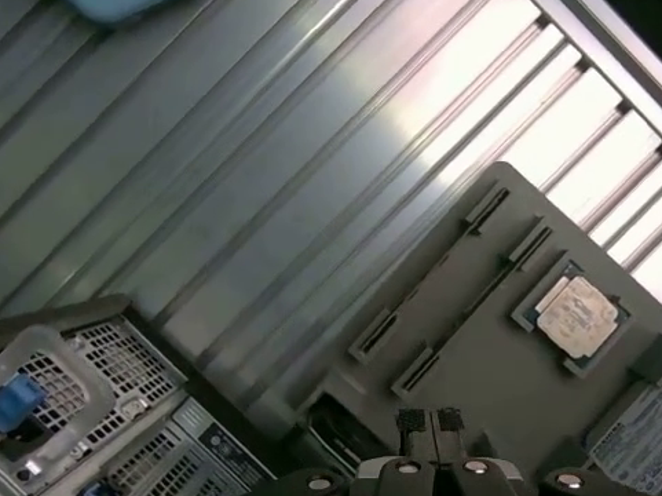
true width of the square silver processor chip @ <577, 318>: 4.8 centimeters
